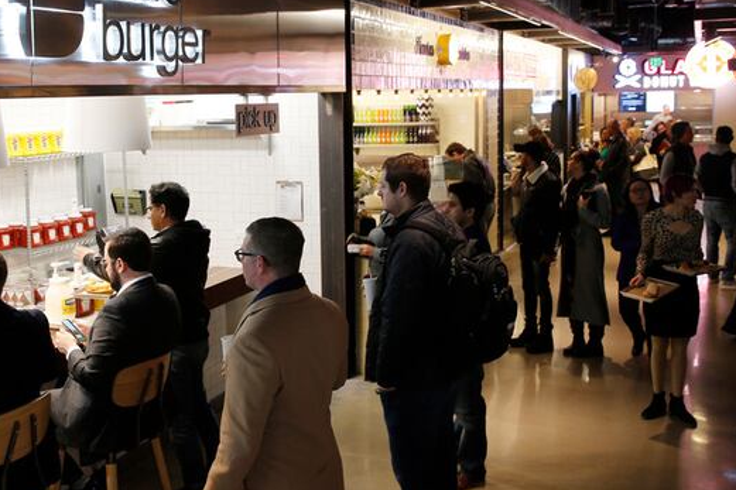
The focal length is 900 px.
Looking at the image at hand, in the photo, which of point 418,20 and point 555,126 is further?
point 555,126

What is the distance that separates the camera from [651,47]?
27.2 m

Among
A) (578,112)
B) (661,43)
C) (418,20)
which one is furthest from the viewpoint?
(661,43)

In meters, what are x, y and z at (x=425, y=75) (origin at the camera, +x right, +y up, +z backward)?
(0.57, 1.68, -8.95)

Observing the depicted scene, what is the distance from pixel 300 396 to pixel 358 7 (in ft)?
15.7

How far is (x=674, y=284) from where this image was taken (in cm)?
604

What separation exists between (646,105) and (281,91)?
26.1 meters

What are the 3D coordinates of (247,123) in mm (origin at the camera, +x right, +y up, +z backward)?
(-857, 867, -6378)

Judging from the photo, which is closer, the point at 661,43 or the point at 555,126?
the point at 555,126

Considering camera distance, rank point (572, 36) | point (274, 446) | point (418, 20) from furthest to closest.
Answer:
1. point (572, 36)
2. point (418, 20)
3. point (274, 446)

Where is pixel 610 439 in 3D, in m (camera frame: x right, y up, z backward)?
(1.59, -1.28, -6.10)

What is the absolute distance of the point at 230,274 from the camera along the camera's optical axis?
6676 millimetres

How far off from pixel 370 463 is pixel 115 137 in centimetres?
263

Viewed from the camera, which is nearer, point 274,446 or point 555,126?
point 274,446

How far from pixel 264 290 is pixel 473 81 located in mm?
8275

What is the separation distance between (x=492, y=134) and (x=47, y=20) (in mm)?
9212

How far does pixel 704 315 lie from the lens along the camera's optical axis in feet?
30.8

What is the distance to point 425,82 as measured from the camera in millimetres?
8949

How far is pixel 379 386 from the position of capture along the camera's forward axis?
4.01m

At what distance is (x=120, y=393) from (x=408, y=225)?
4.86 ft

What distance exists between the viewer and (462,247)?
168 inches

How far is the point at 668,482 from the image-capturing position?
17.9 feet

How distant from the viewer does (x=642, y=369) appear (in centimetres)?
760
